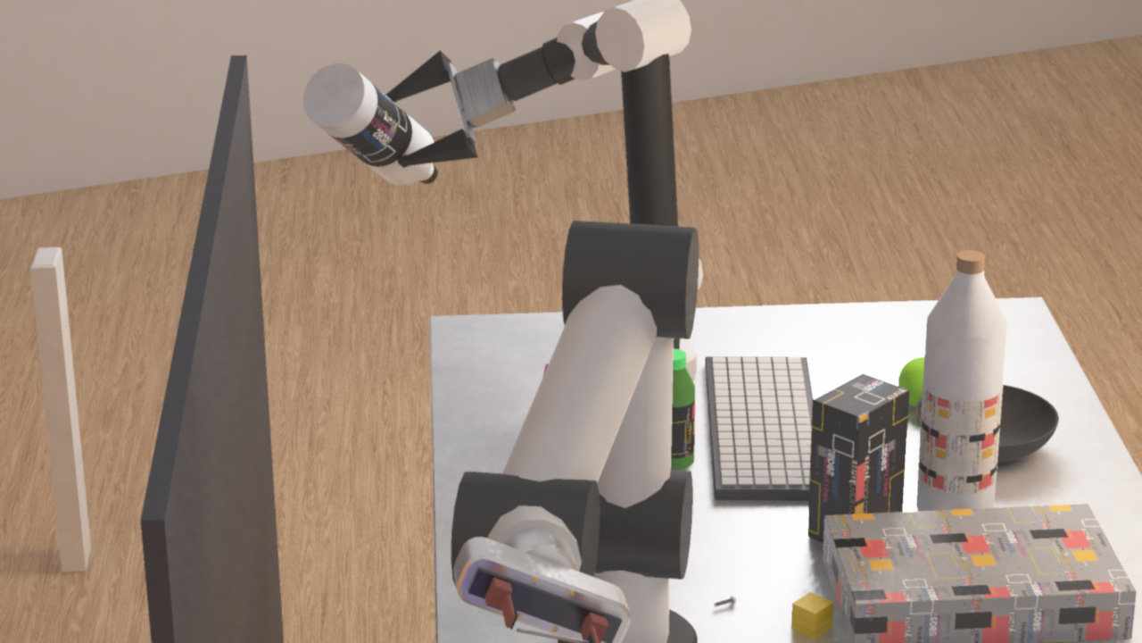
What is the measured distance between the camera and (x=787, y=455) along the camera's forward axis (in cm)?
297.0

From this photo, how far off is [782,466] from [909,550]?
293 mm

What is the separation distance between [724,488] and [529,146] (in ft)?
9.728

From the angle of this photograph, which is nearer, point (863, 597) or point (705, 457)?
point (863, 597)

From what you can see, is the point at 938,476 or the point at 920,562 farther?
the point at 938,476

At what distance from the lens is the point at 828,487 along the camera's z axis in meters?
2.781

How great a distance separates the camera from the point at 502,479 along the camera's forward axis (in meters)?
2.280

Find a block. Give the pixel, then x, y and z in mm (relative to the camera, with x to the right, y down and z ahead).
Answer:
(812,615), at (250, 304, 2624)

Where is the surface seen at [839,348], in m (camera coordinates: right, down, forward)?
(0.348, 0.035, 3.273)

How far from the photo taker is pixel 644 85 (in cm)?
303.4

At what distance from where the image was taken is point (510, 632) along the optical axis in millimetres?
2648

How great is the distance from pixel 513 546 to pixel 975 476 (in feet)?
2.656

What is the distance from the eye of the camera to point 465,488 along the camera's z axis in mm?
2268

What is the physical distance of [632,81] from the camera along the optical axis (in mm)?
3039

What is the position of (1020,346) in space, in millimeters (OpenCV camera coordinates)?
(581, 32, 3277)

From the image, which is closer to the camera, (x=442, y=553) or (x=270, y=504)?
(x=442, y=553)

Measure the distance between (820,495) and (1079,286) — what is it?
7.879 feet

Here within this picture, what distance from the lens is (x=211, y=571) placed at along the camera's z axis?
253.1cm
